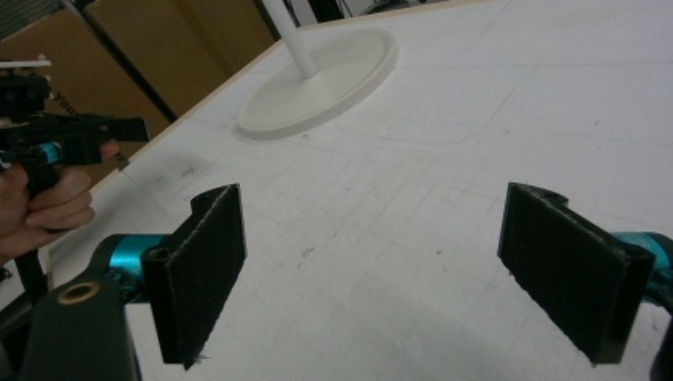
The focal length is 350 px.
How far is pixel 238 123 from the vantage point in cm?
41.0

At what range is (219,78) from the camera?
1880mm

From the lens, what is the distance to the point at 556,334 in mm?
133

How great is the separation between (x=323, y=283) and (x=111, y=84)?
5.980 feet

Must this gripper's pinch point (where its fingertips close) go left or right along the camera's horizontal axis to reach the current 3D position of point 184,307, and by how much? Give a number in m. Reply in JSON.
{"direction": "left", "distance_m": 0.039}

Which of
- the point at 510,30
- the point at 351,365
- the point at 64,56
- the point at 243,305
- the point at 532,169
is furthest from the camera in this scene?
the point at 64,56

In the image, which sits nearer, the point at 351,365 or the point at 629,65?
the point at 351,365

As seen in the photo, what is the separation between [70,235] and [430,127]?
1.430 feet

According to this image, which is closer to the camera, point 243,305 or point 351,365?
point 351,365

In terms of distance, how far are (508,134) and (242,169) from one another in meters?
0.24

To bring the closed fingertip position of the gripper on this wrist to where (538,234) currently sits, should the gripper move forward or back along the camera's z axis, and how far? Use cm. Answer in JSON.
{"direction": "back", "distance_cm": 2.9}

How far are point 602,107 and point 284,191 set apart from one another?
221 mm

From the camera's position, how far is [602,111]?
200 millimetres

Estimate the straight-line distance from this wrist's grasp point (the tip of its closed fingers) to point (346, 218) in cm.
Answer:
11.8

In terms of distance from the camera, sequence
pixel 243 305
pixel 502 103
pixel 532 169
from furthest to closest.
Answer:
1. pixel 502 103
2. pixel 243 305
3. pixel 532 169

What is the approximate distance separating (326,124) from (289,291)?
181mm

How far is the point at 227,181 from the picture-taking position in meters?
0.34

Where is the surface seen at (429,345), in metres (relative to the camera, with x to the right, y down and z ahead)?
(0.041, 0.068, 0.150)

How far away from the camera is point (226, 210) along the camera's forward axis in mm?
91

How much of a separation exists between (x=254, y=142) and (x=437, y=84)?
19.7 cm

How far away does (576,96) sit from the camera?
21.7 centimetres

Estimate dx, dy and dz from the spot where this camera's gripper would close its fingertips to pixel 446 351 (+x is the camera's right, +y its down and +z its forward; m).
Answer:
(0.038, 0.062, 0.033)

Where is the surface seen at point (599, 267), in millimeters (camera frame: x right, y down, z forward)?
(51, 15, 66)

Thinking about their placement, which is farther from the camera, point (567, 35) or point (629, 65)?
point (567, 35)

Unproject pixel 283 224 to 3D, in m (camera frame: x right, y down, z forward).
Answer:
(-0.039, 0.025, 0.254)

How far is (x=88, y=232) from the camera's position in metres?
0.40

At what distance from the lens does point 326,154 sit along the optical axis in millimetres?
297
